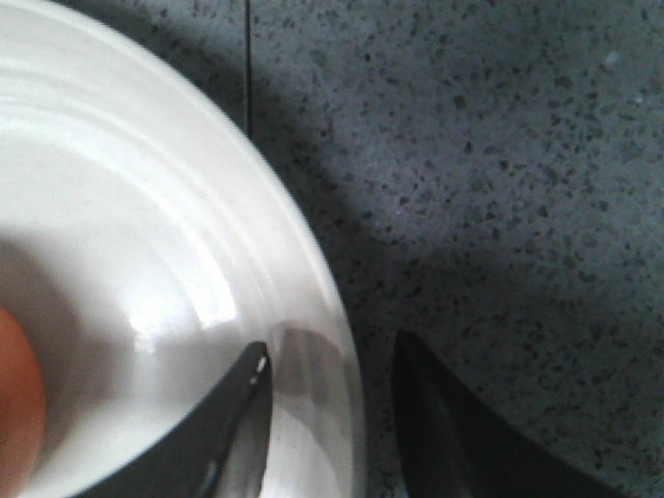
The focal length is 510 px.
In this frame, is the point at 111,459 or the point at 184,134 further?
the point at 111,459

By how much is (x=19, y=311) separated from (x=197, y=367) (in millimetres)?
49

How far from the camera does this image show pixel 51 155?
0.444 feet

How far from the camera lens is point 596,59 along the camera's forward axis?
126 mm

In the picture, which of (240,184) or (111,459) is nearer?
(240,184)

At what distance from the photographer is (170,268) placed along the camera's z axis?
136 mm

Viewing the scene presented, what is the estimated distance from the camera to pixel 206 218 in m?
0.13

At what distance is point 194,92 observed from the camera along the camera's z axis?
0.11m

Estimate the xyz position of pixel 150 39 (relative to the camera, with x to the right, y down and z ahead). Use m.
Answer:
(-0.047, -0.052, 0.136)

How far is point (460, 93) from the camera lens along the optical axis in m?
0.13

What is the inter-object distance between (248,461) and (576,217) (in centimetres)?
9.7

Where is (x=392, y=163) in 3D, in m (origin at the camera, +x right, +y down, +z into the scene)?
(0.016, -0.019, 0.131)

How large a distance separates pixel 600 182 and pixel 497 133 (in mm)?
28

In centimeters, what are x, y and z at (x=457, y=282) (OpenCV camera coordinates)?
(3.3, 1.2, 13.2)

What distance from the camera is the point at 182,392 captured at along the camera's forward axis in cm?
13.7

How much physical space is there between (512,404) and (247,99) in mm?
104

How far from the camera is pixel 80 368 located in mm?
137

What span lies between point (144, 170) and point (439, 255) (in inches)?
3.10

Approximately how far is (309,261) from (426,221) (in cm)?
3.9

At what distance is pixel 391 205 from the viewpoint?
132 millimetres
